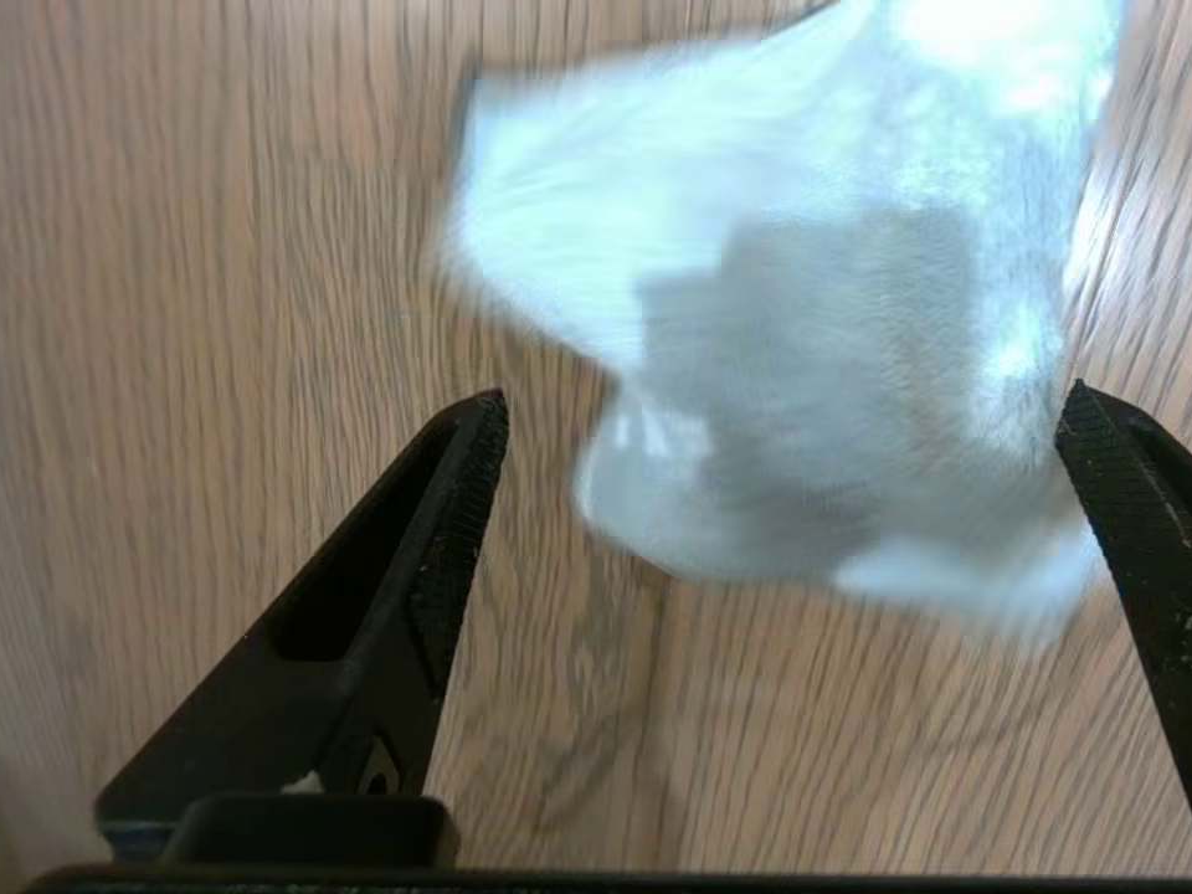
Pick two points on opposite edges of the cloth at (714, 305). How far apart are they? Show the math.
Actual size ≈ 18.0 cm
Endpoints: (481, 295), (1062, 321)
Size in pixels = √((1062 - 481)² + (321 - 295)²) = 582 px
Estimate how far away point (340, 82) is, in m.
0.241
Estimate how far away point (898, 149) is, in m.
0.215
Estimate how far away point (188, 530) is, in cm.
30.8
